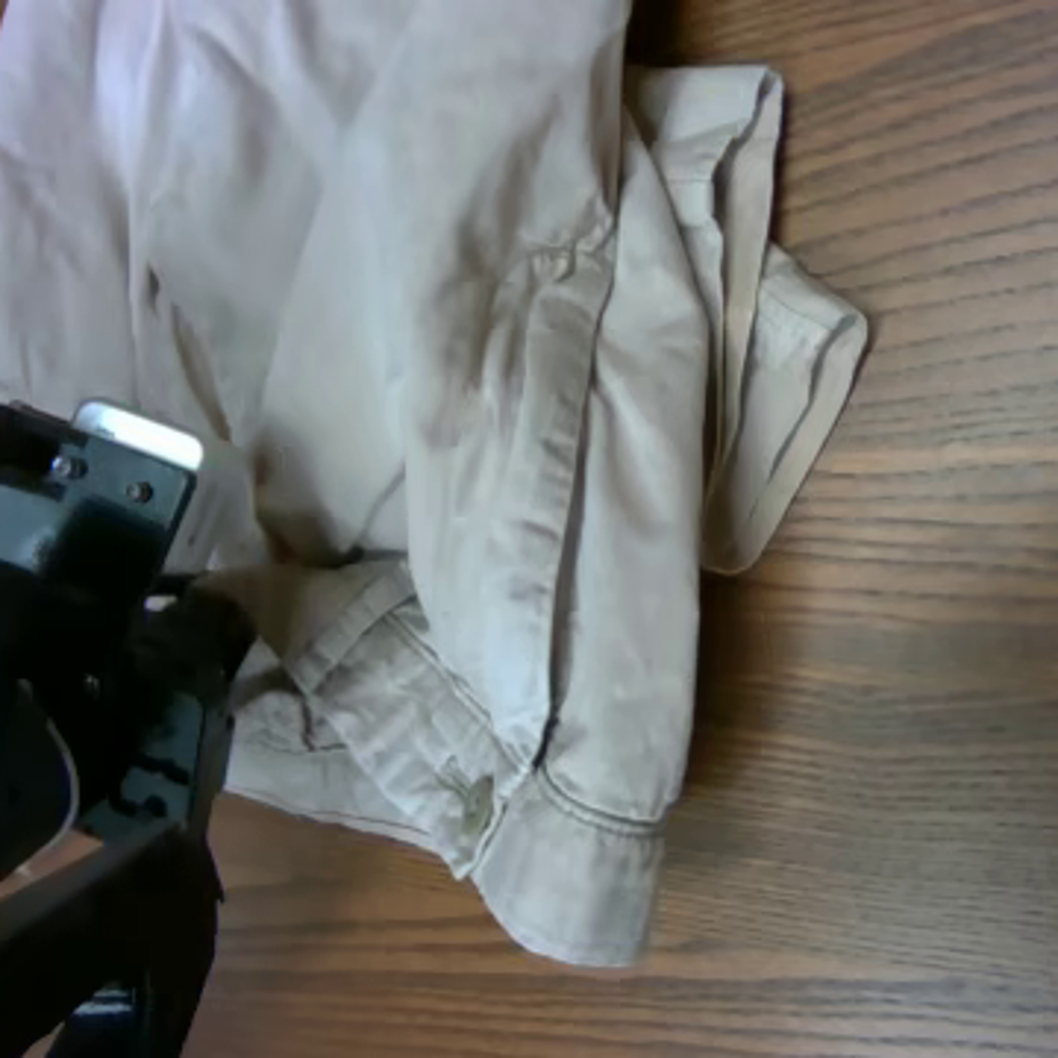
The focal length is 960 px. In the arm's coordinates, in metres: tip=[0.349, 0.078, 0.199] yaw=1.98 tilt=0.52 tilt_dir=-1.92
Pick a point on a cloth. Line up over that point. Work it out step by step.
Cloth: pixel (351, 236)
Spot straight below the gripper: (927, 591)
Gap right in the image ≈ -0.187 m
Gap up in the image ≈ 0.114 m
Image right, in the arm's axes = (cos(yaw), sin(yaw)) = (cos(1.98), sin(1.98)) = (-0.398, 0.917)
Image up, in the arm's axes = (-sin(yaw), cos(yaw)) = (-0.917, -0.398)
Move = gap right × image right + gap up × image up = -0.187 × (-0.398, 0.917) + 0.114 × (-0.917, -0.398) = (-0.030, -0.217) m
Goal = tip + move = (0.349, 0.078) + (-0.030, -0.217) = (0.319, -0.139) m
Length of the move = √((-0.030)² + (-0.217)²) = 0.219 m
Lined up to begin with (within 0.02 m)? 0.219 ≥ 0.02, so no
